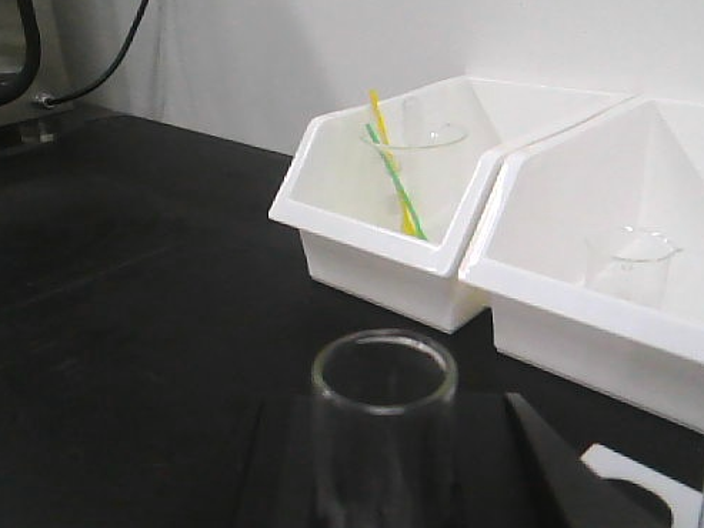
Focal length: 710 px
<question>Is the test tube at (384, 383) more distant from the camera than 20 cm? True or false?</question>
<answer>false</answer>
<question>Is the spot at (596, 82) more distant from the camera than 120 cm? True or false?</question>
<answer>false</answer>
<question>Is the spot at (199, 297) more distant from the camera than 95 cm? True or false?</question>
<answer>false</answer>
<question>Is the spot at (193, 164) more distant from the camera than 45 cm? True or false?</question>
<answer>true</answer>
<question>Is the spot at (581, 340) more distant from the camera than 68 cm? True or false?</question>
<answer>false</answer>
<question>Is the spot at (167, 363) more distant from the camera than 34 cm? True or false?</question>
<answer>true</answer>
